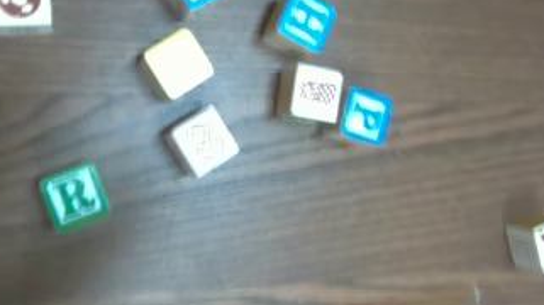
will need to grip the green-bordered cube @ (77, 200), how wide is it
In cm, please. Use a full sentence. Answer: The span of the green-bordered cube @ (77, 200) from edge to edge is 3.0 cm.
